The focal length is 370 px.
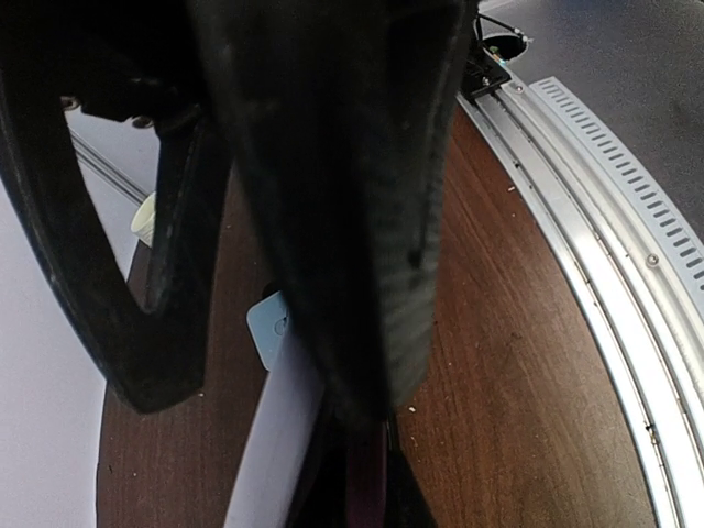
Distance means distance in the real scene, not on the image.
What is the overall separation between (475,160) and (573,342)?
0.737 feet

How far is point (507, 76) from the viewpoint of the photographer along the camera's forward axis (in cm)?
41.2

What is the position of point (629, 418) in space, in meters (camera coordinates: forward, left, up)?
(0.202, -0.189, -0.101)

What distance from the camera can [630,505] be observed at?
0.172 meters

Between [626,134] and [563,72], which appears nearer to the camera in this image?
[626,134]

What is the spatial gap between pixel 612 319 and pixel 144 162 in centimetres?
93.3

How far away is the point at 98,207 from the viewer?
2.264ft

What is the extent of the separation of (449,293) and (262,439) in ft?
0.912

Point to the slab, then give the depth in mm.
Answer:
(276, 441), 61 mm

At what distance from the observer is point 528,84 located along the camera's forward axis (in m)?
0.397

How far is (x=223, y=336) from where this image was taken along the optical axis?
0.436 m

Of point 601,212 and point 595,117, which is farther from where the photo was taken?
point 595,117

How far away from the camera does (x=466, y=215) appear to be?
0.353 m

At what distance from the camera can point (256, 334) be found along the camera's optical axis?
374 mm

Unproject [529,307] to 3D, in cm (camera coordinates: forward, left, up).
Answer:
(28.0, -13.6, -2.6)

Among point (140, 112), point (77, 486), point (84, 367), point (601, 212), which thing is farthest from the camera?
point (84, 367)

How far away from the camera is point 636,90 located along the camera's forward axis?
314 mm

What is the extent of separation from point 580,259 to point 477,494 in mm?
205
